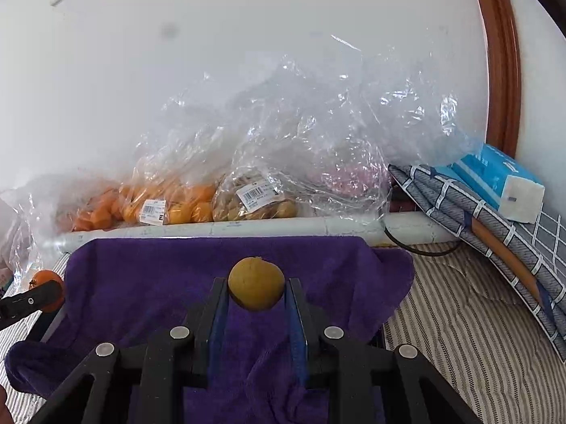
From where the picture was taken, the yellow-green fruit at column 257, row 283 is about 11 centimeters away.
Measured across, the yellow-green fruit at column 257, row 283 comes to 3 centimeters.
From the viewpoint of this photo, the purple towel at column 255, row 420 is 13 centimeters away.
